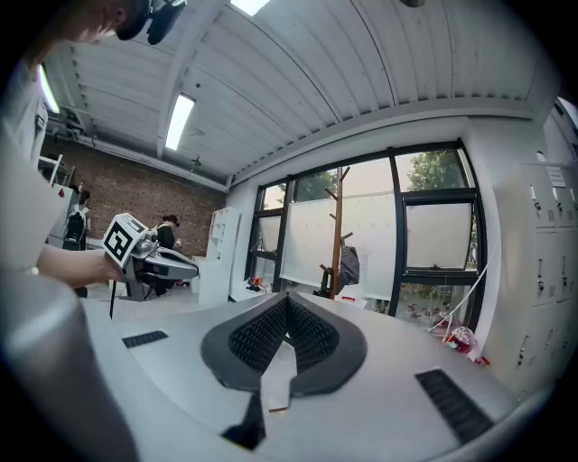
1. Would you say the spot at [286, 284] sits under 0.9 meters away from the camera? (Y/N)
N
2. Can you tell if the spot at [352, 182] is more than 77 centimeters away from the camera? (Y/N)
Y
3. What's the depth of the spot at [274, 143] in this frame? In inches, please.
80.5 inches
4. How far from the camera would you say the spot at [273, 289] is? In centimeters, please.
214.6 centimeters
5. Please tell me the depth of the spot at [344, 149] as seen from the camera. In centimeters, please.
158.8 centimeters
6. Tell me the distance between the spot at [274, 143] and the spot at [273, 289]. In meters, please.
2.435 meters
